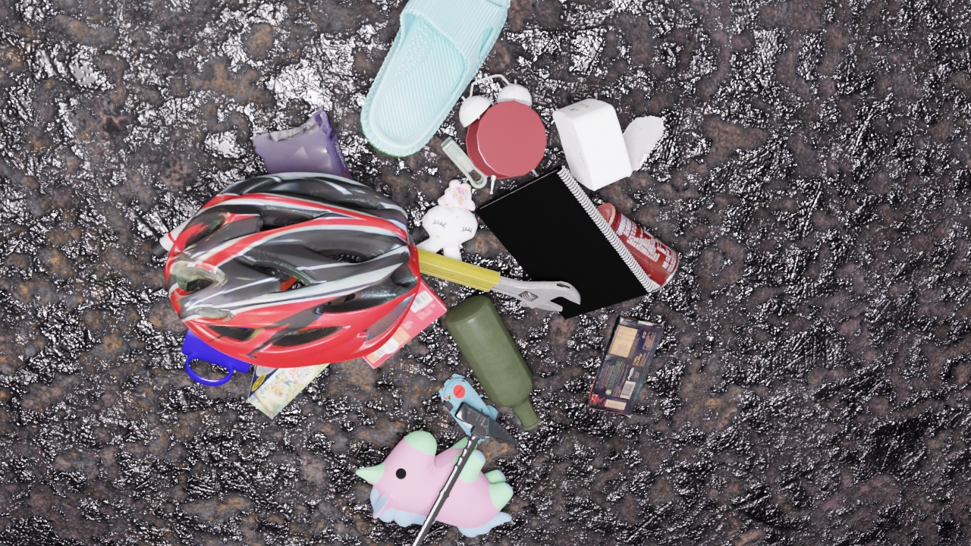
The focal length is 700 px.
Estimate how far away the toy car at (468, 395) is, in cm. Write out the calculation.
Endpoints: (456, 373), (495, 420)
Actual size ≈ 8.6 cm
Size in pixels = √((495 − 456)² + (420 − 373)²) = 61 px
Distance = focal length × actual size ÷ size in pixels = 700 × 8.6 ÷ 61 = 98.7 cm
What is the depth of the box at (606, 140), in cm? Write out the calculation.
Endpoints: (556, 129), (664, 129)
Actual size ≈ 13.4 cm
Size in pixels = 664 − 556 = 108 px
Distance = focal length × actual size ÷ size in pixels = 700 × 13.4 ÷ 108 = 86.9 cm
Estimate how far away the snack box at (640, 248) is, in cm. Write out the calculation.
Endpoints: (597, 206), (676, 269)
Actual size ≈ 13.6 cm
Size in pixels = √((676 − 597)² + (269 − 206)²) = 101 px
Distance = focal length × actual size ÷ size in pixels = 700 × 13.6 ÷ 101 = 94.3 cm
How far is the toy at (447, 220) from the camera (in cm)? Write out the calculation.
Endpoints: (457, 179), (434, 253)
Actual size ≈ 10.1 cm
Size in pixels = √((457 − 434)² + (253 − 179)²) = 77 px
Distance = focal length × actual size ÷ size in pixels = 700 × 10.1 ÷ 77 = 91.8 cm
